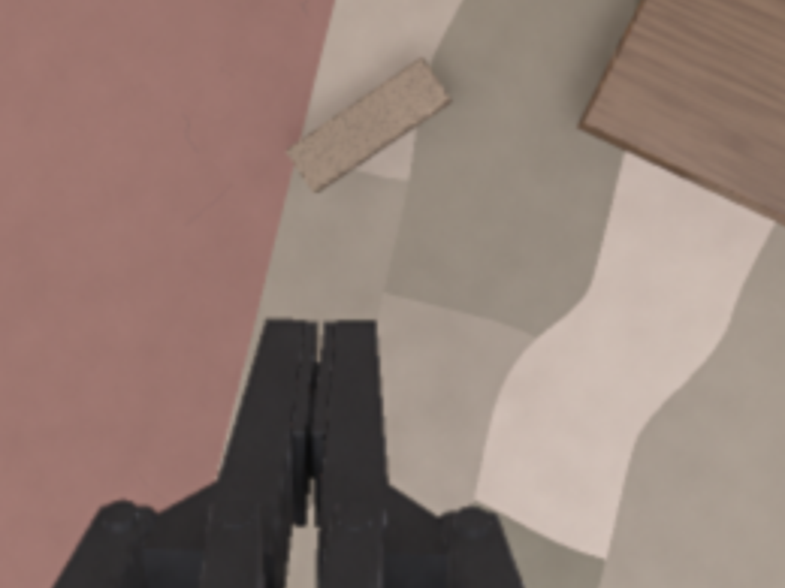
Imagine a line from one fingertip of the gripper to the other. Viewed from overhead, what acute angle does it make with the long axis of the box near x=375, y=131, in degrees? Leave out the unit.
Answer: 34
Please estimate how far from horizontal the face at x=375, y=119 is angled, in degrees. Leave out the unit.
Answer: 0
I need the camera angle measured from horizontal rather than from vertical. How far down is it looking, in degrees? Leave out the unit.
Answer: 82
